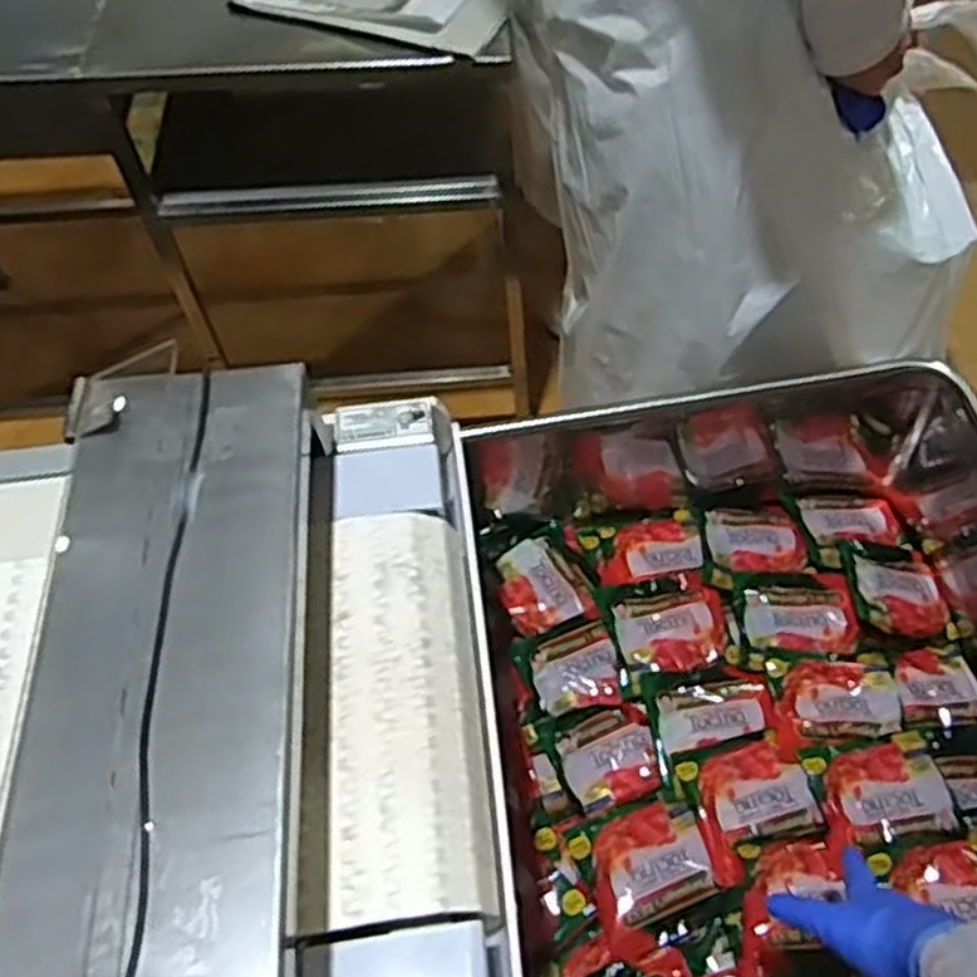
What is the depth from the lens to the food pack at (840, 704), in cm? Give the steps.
Opposite edges: (778, 704), (901, 704)
Actual span across the line of sight: about 13.0 cm
Span in pixels = 901 - 778 = 123 px
Focal length: about 940 px
Distance = focal length * actual span / span in pixels = 940 * 13.0 / 123 = 99.3 cm
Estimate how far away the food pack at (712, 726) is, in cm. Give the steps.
Opposite edges: (656, 731), (768, 696)
Actual span across the line of sight: about 12.5 cm
Span in pixels = sqrt((768 - 656)^2 + (731 - 696)^2) = 117 px
Distance = focal length * actual span / span in pixels = 940 * 12.5 / 117 = 100.4 cm
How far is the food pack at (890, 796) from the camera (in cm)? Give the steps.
Opposite edges: (826, 806), (943, 777)
Actual span across the line of sight: about 12.1 cm
Span in pixels = sqrt((943 - 826)^2 + (806 - 777)^2) = 121 px
Distance = focal length * actual span / span in pixels = 940 * 12.1 / 121 = 94.0 cm
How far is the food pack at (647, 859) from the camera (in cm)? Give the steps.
Opposite edges: (593, 896), (711, 852)
Actual span across the line of sight: about 12.3 cm
Span in pixels = sqrt((711 - 593)^2 + (896 - 852)^2) = 126 px
Distance = focal length * actual span / span in pixels = 940 * 12.3 / 126 = 91.8 cm
